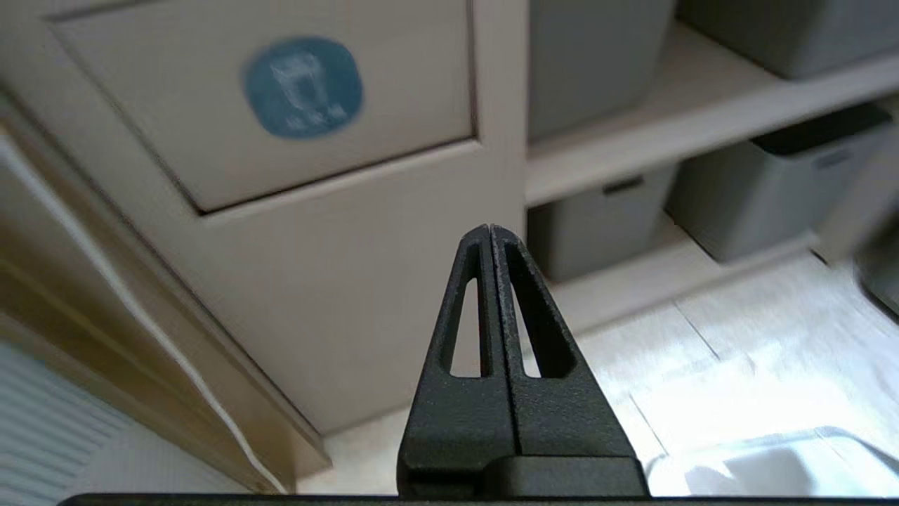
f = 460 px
The span of the round blue sticker from edge to edge is 9.8 centimetres.
